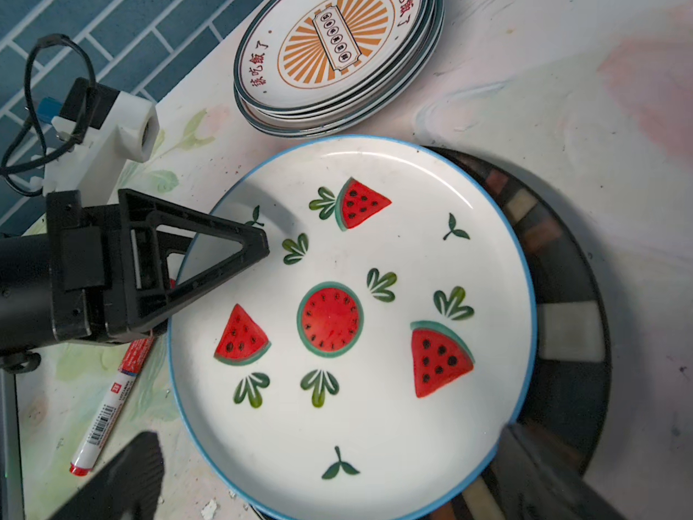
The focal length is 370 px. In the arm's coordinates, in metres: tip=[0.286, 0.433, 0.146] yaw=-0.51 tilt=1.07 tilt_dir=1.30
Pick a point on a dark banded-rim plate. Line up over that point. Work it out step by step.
Dark banded-rim plate: at (569, 290)
Spot straight below the gripper: (407, 461)
Gap right in the picture ≈ 0.089 m
Gap up in the picture ≈ 0.067 m
Picture right, in the arm's axes = (cos(yaw), sin(yaw)) = (cos(-0.51), sin(-0.51)) = (0.873, -0.488)
Picture up, in the arm's axes = (-sin(yaw), cos(yaw)) = (0.488, 0.873)
Move = gap right × picture right + gap up × picture up = 0.089 × (0.873, -0.488) + 0.067 × (0.488, 0.873) = (0.110, 0.015) m
New position = tip + move = (0.286, 0.433) + (0.110, 0.015) = (0.396, 0.448) m
Distance to move = √(0.110² + 0.015²) = 0.111 m
Lined up before moving (within 0.02 m)? 0.111 ≥ 0.02, so no
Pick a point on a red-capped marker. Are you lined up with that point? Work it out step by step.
Red-capped marker: at (112, 404)
Spot straight below the gripper: (407, 461)
Gap right in the picture ≈ -0.223 m
Gap up in the picture ≈ 0.039 m
Picture right, in the arm's axes = (cos(yaw), sin(yaw)) = (cos(-0.51), sin(-0.51)) = (0.873, -0.488)
Picture up, in the arm's axes = (-sin(yaw), cos(yaw)) = (0.488, 0.873)
Move = gap right × picture right + gap up × picture up = -0.223 × (0.873, -0.488) + 0.039 × (0.488, 0.873) = (-0.176, 0.143) m
New position = tip + move = (0.286, 0.433) + (-0.176, 0.143) = (0.110, 0.576) m
Distance to move = √((-0.176)² + 0.143²) = 0.227 m
Lined up (within 0.02 m)? 0.227 ≥ 0.02, so no
